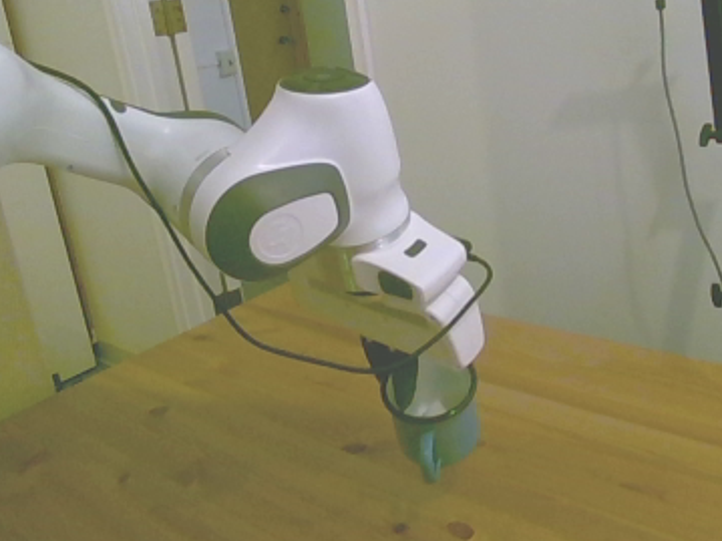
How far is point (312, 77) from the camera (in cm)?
59.2
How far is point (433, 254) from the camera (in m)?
0.638
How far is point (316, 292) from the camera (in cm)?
73.4
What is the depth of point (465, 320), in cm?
64.6
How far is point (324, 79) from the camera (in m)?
0.588
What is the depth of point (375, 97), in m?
0.597
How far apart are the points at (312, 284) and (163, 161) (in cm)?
18.8
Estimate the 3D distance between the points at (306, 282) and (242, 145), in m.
0.202
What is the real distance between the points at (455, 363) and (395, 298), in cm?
7.5
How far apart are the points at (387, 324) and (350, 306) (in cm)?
4.1
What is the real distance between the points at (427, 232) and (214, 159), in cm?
18.5
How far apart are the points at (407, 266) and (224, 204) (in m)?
0.157
